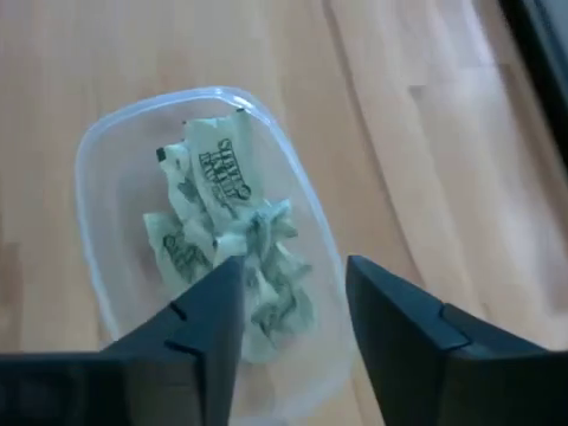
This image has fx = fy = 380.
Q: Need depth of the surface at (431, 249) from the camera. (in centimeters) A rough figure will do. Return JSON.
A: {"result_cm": 23}
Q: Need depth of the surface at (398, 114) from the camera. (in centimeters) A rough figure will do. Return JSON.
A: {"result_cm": 25}
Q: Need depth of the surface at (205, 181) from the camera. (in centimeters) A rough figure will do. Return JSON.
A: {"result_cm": 17}
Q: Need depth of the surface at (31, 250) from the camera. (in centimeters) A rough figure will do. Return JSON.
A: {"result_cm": 19}
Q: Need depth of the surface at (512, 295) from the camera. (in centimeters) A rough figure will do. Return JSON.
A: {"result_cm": 24}
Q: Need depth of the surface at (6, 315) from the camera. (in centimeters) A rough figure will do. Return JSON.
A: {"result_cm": 18}
